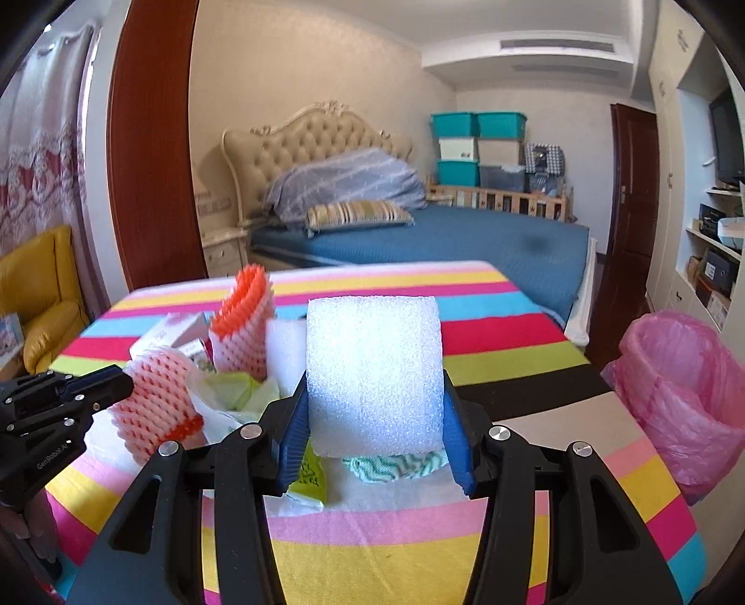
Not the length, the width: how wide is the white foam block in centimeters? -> 5.4cm.
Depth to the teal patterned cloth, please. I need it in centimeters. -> 14.3cm.
